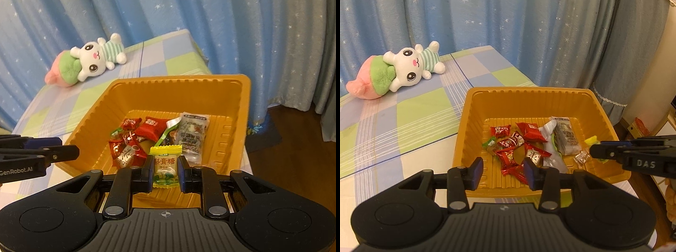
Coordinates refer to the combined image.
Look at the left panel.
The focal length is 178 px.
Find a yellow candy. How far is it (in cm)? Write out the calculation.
Pixel: (165, 165)
Edge pixels: (165, 145), (165, 187)
Size in the image = 187 − 145 = 42 px
Real size ≈ 3.4 cm
Depth = focal length × real size / size in the image = 178 × 3.4 / 42 = 14.4 cm
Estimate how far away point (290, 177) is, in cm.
78.4
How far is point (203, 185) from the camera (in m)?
0.077
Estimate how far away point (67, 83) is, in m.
0.567
